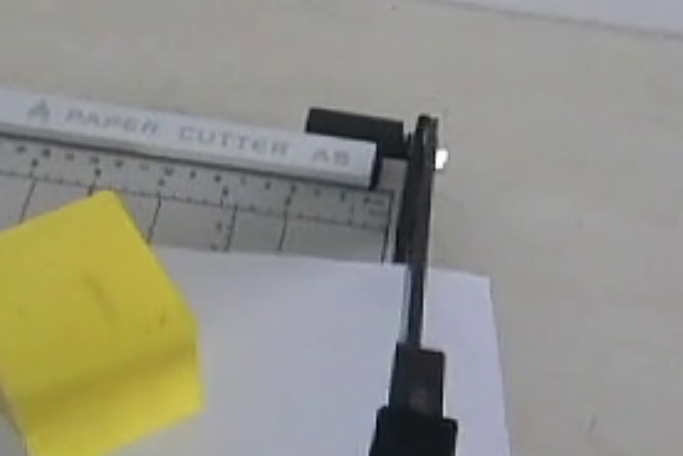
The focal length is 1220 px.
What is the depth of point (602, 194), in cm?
53.7
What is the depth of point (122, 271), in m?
0.387
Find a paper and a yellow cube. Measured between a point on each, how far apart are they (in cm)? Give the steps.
Paper: pixel (295, 328), depth ~ 44.9 cm
Yellow cube: pixel (80, 325), depth ~ 37.6 cm
Offset across the image ~ 6.4 cm
Depth offset = 44.9 - 37.6 = 7.3 cm
Straight-line distance = sqrt(offset across the image**2 + depth offset**2) = sqrt(6.4**2 + 7.3**2) = 9.7 cm
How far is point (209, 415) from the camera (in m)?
0.428
